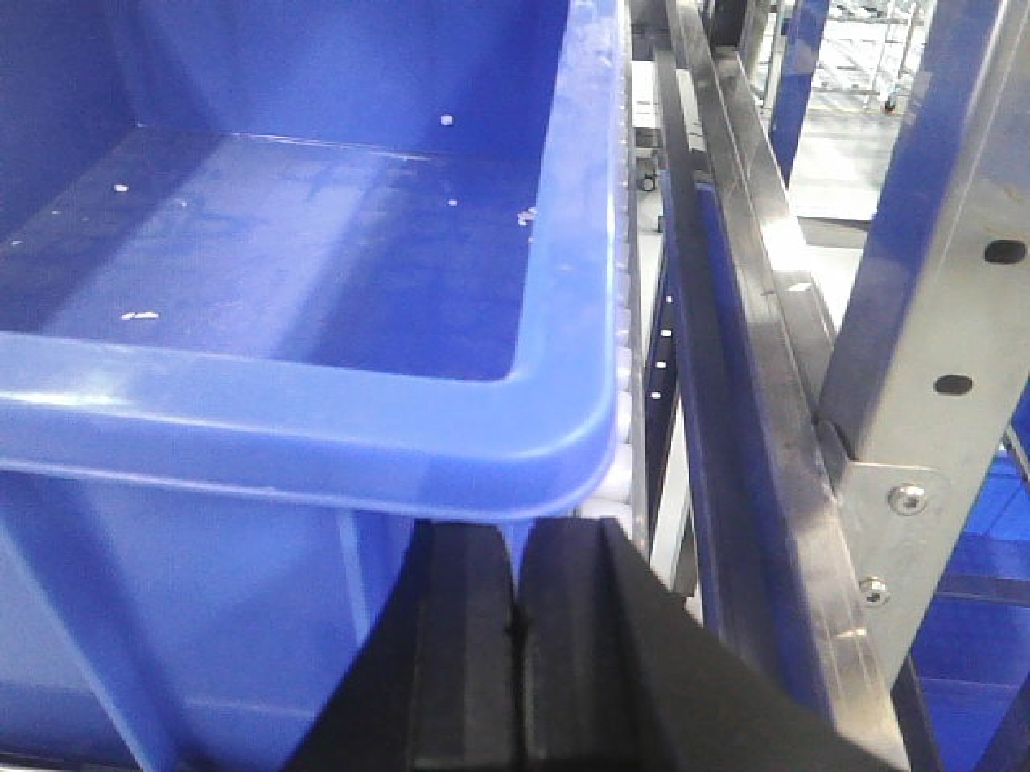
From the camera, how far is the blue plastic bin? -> Approximately 0.443 m.
